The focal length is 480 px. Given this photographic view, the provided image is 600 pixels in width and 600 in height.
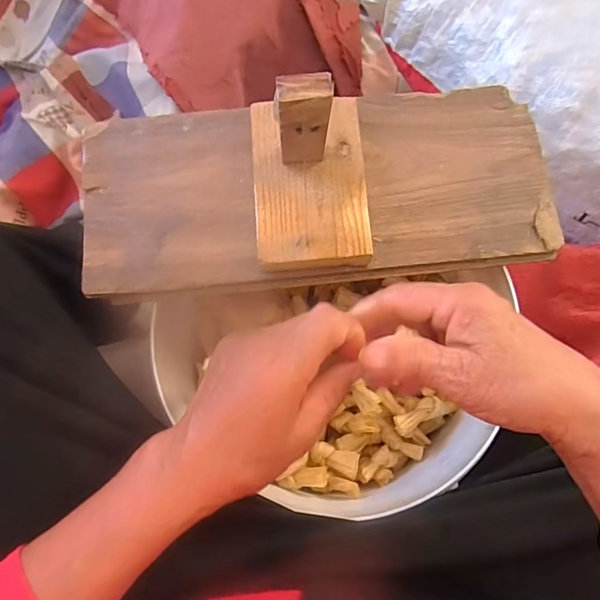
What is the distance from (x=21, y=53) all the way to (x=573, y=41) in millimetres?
785

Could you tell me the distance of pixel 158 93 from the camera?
61.5 cm

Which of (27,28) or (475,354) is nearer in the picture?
(475,354)

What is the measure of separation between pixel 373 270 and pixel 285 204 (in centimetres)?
8.9

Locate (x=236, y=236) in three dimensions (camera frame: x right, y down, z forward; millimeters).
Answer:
(-52, -53, 398)

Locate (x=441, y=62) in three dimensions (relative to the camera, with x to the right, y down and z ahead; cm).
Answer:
(18.0, -30.1, 61.4)

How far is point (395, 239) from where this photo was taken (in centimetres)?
39.9

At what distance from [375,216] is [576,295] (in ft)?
0.760

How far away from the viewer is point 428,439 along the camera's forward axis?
0.475 meters

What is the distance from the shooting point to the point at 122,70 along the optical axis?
634 millimetres

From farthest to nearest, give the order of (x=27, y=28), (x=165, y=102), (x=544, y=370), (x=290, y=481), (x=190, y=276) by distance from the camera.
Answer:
(x=27, y=28)
(x=165, y=102)
(x=290, y=481)
(x=190, y=276)
(x=544, y=370)

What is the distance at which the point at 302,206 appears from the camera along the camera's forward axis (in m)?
0.381

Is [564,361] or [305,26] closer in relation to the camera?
[564,361]

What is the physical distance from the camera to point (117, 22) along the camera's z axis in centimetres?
69.0

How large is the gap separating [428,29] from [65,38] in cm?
51.5

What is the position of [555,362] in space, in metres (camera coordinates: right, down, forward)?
(0.126, 0.031, 0.238)

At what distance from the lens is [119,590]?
25.5 centimetres

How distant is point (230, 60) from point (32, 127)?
0.892 feet

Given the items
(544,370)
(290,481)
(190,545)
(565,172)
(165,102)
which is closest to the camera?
(544,370)

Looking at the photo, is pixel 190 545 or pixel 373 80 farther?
pixel 373 80

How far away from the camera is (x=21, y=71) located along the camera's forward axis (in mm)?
737

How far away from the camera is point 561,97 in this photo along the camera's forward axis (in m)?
0.528

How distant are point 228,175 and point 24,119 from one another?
394 mm
